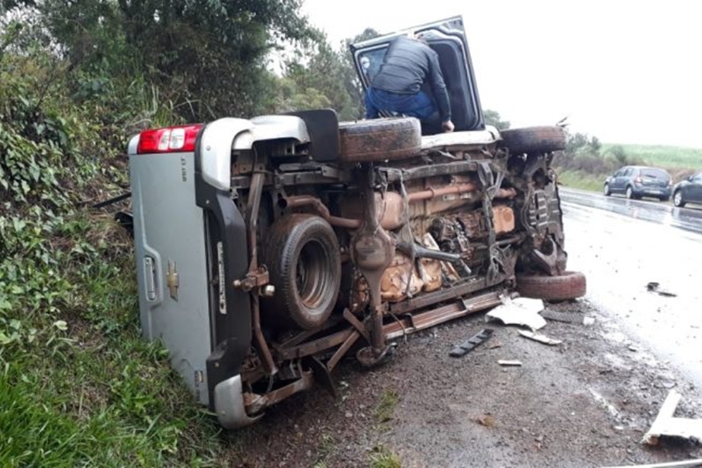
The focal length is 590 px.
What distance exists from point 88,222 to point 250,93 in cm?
475

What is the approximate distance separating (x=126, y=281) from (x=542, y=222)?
12.8ft

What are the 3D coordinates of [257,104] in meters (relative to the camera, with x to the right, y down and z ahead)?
(-1.34, -1.88, 8.54)

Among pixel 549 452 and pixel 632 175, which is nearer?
pixel 549 452

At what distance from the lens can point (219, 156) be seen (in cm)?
280

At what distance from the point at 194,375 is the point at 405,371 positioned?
1.42 metres

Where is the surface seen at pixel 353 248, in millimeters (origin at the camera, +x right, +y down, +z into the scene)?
(15, 88, 3699)

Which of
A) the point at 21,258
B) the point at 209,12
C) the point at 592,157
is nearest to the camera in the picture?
the point at 21,258

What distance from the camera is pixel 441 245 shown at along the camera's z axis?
4871mm

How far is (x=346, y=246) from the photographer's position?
3750mm

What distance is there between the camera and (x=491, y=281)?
204 inches

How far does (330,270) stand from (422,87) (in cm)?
232

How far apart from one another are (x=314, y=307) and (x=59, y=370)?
1289mm

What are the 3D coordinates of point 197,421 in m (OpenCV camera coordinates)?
(-0.76, 0.93, 2.94)

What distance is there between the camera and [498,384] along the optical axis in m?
3.64

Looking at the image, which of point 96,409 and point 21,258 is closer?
point 96,409

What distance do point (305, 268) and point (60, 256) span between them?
1.45 metres

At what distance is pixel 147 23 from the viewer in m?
6.98

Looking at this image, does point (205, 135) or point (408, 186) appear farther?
point (408, 186)

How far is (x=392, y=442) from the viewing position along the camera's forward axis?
119 inches

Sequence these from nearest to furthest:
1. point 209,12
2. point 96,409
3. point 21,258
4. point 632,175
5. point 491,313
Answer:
point 96,409, point 21,258, point 491,313, point 209,12, point 632,175

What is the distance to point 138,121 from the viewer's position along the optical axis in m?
5.46

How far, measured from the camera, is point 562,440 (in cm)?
301
